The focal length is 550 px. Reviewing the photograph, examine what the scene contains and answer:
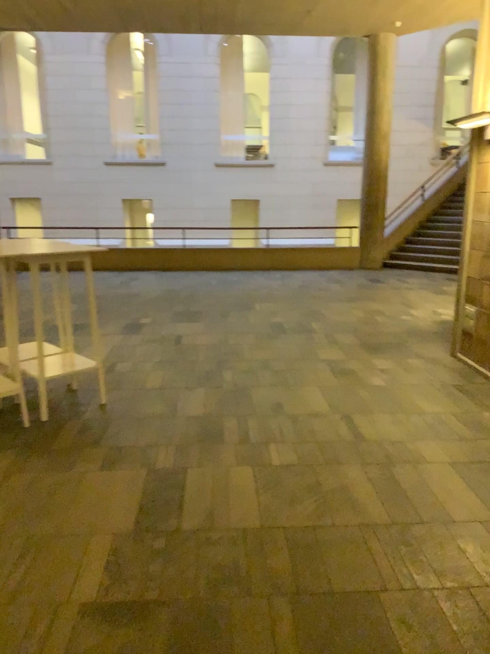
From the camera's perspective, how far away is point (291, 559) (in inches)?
93.5

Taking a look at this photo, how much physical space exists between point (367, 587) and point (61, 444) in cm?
210

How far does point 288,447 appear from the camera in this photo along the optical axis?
11.3ft

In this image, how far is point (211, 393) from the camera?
4.32 metres

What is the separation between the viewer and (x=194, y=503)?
2814 millimetres

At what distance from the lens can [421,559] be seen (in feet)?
7.79

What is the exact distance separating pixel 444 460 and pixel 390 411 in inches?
30.0

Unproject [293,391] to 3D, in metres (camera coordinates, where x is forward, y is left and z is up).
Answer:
(4.40, -0.40, -0.57)

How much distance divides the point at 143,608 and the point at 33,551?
0.64 metres

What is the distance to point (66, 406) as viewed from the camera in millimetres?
4070

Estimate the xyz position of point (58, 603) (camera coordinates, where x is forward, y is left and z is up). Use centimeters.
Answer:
(211, 71, -109)

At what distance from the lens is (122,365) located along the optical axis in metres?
4.98

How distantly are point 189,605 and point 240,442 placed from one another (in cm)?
146

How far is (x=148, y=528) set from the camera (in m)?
2.59

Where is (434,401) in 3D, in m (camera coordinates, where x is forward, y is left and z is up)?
(4.21, -1.46, -0.63)

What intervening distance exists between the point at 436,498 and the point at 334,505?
1.81 feet

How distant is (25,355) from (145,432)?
1.18 meters

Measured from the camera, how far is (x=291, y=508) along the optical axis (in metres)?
2.77
